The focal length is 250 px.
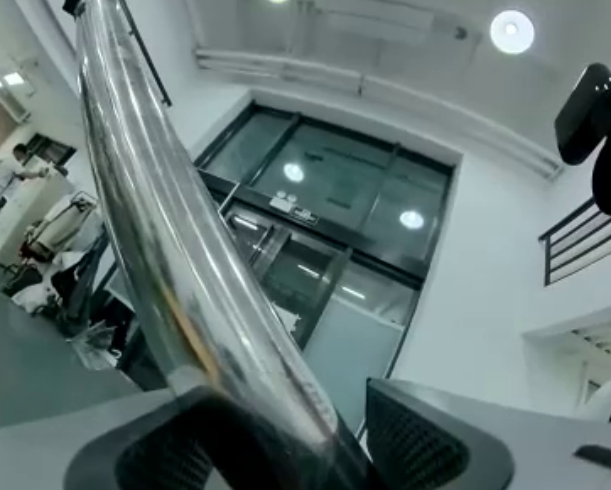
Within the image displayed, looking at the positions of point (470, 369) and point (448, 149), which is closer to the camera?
point (470, 369)

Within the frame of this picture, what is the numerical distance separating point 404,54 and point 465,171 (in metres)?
1.985

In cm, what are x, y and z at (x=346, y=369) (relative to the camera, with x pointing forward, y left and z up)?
(244.0, -43.4, -127.6)

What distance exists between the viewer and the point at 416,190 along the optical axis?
345.0cm

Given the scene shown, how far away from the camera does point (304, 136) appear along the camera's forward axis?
3.977 meters

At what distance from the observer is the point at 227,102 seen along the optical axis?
3.839m

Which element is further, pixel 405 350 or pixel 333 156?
pixel 333 156

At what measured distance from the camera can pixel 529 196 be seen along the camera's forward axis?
9.413ft

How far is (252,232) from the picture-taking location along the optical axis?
309.8 centimetres

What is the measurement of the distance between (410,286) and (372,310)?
541 mm

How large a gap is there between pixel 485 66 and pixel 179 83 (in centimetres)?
496.4

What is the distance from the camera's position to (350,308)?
8.912 ft

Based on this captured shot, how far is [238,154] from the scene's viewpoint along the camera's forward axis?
3822mm

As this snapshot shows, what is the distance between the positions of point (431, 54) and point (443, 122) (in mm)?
1048

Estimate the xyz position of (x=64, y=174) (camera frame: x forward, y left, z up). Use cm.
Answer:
(296.0, 366.7, 113.7)

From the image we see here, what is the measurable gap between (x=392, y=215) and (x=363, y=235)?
628mm

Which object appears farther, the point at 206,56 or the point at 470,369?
the point at 206,56

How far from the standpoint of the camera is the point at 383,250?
9.454 ft

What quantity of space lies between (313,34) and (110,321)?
5.222 meters

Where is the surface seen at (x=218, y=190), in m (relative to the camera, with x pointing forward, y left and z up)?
(3.347, 1.181, 0.759)

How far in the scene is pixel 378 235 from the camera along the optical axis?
3.165 meters
